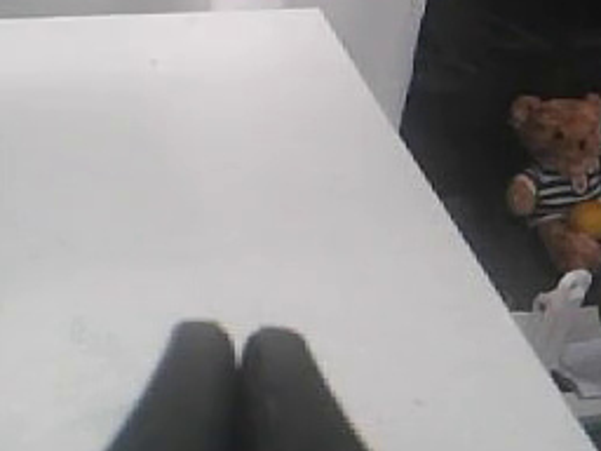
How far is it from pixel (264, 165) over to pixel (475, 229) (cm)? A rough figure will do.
109 centimetres
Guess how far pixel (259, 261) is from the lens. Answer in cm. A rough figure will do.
57 centimetres
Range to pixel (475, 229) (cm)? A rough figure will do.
170 centimetres
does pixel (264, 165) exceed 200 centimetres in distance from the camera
No
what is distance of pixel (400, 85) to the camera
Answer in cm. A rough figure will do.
96 centimetres
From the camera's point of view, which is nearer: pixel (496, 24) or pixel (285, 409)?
Pixel (285, 409)
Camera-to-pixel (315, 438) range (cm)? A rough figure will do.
10 centimetres
